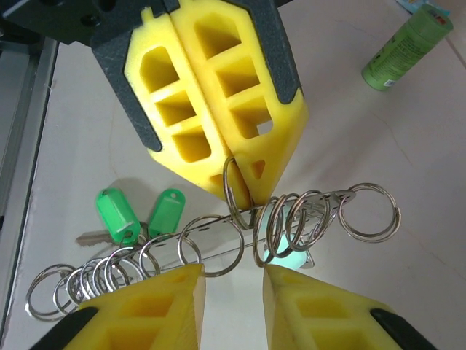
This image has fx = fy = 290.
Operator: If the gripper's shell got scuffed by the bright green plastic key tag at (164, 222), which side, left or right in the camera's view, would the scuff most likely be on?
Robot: Left.
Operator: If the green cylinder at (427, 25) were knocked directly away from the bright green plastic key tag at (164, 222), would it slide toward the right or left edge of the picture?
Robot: Right.
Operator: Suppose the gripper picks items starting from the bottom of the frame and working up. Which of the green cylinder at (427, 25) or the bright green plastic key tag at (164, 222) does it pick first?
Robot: The bright green plastic key tag.
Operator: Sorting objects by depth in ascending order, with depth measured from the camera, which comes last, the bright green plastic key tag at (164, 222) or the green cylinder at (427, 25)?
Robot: The green cylinder.
